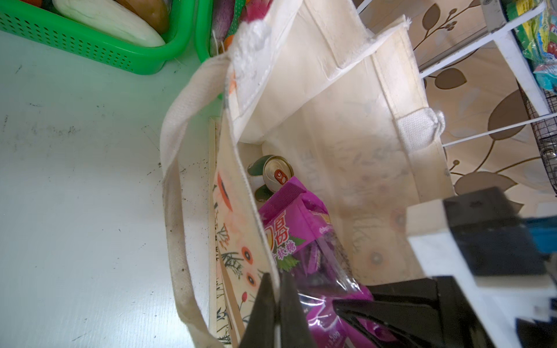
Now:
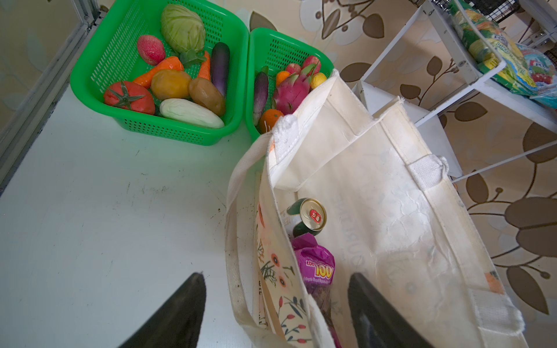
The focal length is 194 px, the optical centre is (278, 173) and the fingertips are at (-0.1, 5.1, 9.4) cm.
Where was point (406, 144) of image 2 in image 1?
[399, 91]
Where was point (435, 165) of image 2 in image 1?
[429, 122]
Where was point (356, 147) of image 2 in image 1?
[335, 91]
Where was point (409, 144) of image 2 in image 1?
[403, 91]
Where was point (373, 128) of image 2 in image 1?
[362, 62]
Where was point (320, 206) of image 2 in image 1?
[287, 166]
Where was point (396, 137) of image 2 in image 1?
[389, 80]
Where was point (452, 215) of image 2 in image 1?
[434, 184]
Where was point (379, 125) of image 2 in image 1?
[370, 61]
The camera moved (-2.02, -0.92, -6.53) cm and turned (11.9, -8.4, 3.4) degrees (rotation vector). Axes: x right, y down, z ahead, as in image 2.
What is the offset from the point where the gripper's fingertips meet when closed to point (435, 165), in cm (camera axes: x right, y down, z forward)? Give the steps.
In image 1: (429, 122)
Lens distortion: small
With the camera's turn undone = (429, 122) rotated by (-11.9, 8.4, -3.4) degrees = (471, 149)
Shift in x = 471 - 435 = 36 px
Pixels from centre = 471 - 278 = 193 px
Depth = (focal length · move right - pixels from centre · move ahead) / shift = (194 · (-2.02) - 193 · (-6.53)) / 36 = (-391.88 - (-1260.29)) / 36 = 868.41 / 36 = 24.1 cm
Right of the camera = (x - centre x) · depth / focal length = (435 - 278) · 24.1 / 194 = 19.5 cm
Down from the camera = (y - centre y) · depth / focal length = (165 - 173) · 24.1 / 194 = -1.0 cm
Offset = (right, down, depth) - fingertips = (19.5, -1.0, 24.1) - (-0.1, 5.1, 9.4) = (19.6, -6.1, 14.7) cm
Between the fingers? no
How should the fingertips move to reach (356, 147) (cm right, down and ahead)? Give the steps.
In image 1: (335, 91)
Lens distortion: small, but non-square pixels can throw off triangulation
Depth ≈ 29.9 cm
Right of the camera = (x - centre x) · depth / focal length = (356 - 278) · 29.9 / 194 = 12.0 cm
Down from the camera = (y - centre y) · depth / focal length = (147 - 173) · 29.9 / 194 = -4.0 cm
Offset = (right, down, depth) - fingertips = (12.0, -4.0, 29.9) - (-0.1, 5.1, 9.4) = (12.1, -9.1, 20.5) cm
Between the fingers? no
